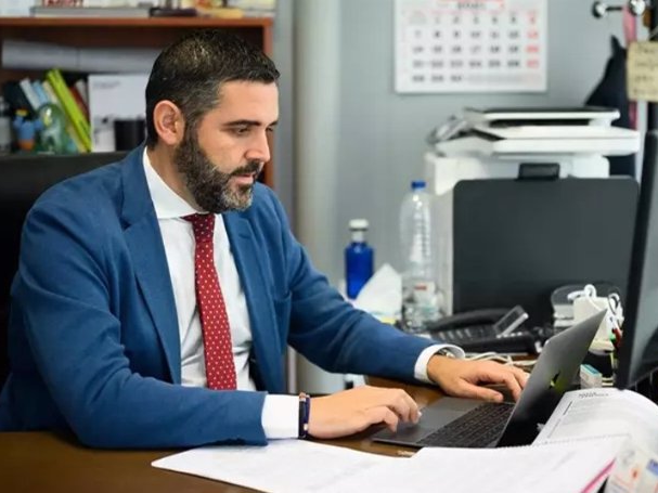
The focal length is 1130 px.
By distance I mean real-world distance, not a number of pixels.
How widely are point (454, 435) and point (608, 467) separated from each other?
12.5 inches

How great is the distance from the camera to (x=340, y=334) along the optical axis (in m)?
2.01

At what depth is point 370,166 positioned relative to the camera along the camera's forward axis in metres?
3.45

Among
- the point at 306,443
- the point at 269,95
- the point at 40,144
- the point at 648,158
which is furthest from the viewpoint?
the point at 40,144

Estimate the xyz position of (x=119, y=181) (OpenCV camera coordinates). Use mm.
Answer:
(-343, -107, 1845)

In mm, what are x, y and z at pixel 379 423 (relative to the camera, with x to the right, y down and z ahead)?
(72, 250, 1594)

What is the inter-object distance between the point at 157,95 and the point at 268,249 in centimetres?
35

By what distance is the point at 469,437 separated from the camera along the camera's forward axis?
158 cm

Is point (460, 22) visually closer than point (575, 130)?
No

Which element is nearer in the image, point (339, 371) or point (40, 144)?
point (339, 371)

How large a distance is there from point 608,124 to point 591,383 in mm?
1124

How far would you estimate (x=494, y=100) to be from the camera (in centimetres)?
342

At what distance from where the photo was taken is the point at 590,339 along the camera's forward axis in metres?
1.71

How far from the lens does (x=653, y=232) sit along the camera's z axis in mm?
1324

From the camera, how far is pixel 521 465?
137 centimetres

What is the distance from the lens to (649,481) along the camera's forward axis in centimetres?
119

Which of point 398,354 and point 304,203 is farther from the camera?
point 304,203

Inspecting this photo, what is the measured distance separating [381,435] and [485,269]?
0.94 meters

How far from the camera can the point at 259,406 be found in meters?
1.55

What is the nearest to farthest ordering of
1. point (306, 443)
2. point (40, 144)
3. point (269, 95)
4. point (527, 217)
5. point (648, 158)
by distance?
point (648, 158) < point (306, 443) < point (269, 95) < point (527, 217) < point (40, 144)

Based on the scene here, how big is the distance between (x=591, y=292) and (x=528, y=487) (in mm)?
1051

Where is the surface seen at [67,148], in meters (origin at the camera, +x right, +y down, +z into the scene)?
(-0.75, -0.28, 3.22)

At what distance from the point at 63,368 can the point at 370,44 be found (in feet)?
6.57
